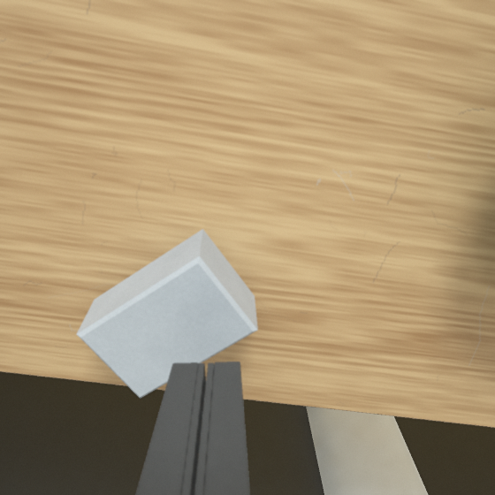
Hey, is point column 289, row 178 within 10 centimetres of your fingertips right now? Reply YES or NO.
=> YES
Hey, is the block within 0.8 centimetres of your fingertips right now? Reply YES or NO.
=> NO
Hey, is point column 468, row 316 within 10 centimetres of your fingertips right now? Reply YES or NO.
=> YES
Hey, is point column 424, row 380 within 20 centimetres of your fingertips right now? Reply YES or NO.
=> YES
